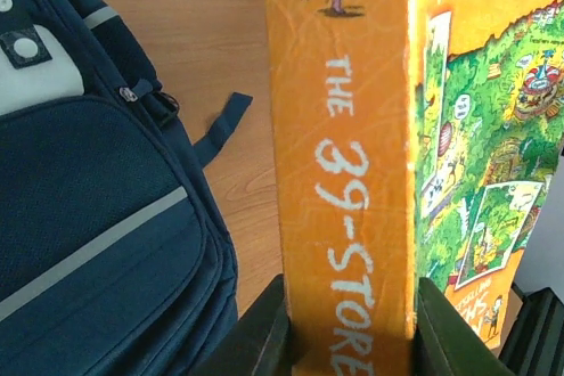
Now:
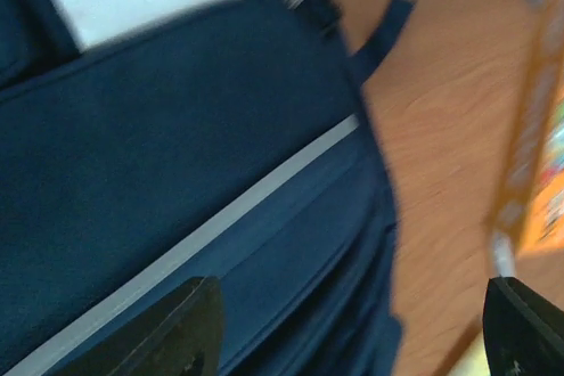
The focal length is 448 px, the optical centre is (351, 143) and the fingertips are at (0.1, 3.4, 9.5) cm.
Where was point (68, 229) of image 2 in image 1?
out of view
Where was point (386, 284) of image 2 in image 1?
[218, 325]
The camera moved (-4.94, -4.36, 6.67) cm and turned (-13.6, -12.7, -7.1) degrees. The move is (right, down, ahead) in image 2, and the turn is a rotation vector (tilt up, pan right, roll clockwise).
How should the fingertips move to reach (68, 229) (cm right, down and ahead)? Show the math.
In image 1: out of view, so can't triangulate
Estimated depth ≈ 17.7 cm
Right of the camera = (x - centre x) · depth / focal length = (68 - 351) · 17.7 / 448 = -11.2 cm
Down from the camera = (y - centre y) · depth / focal length = (229 - 143) · 17.7 / 448 = 3.4 cm
From the fingertips = (right, down, depth) - fingertips = (-11.2, 3.4, 17.7) - (0.1, 3.4, 9.5) = (-11.3, 0.0, 8.2) cm
Is that point where the fingertips would close? no
